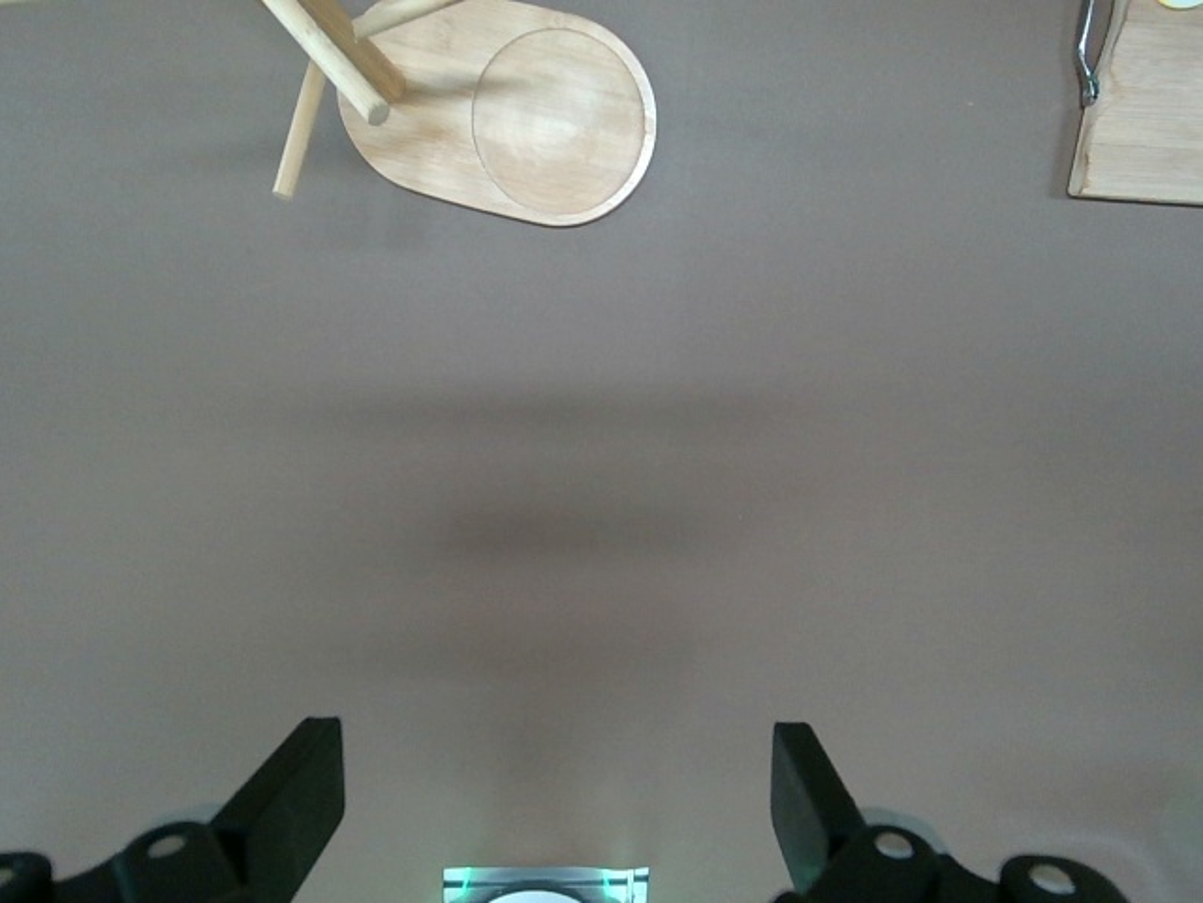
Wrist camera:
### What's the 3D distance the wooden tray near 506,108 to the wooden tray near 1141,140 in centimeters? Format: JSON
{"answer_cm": 45.1}

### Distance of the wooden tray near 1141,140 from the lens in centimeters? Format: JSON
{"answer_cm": 51.5}

